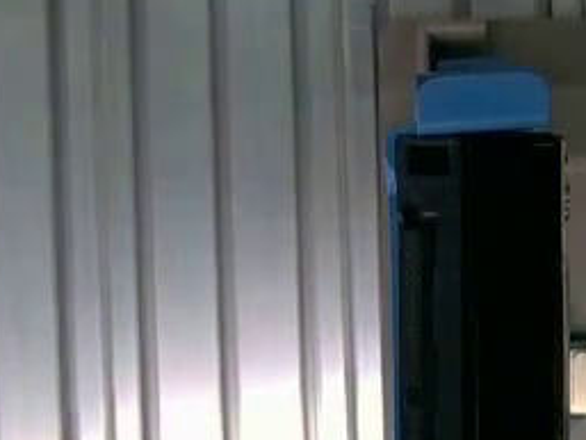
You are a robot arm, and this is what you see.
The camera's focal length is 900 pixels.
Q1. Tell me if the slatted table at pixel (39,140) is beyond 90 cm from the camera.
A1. no

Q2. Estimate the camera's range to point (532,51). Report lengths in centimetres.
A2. It's 42 cm away.

